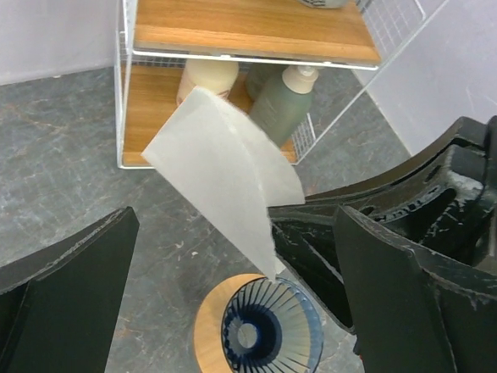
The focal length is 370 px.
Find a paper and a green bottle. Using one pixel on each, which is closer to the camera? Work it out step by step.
Paper: at (211, 153), depth ~ 17.7 cm
Green bottle: at (284, 102), depth ~ 53.1 cm
Comparison: 17.7 < 53.1
Answer: paper
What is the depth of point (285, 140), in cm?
61.0
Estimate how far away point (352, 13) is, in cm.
47.3
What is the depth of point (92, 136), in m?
0.558
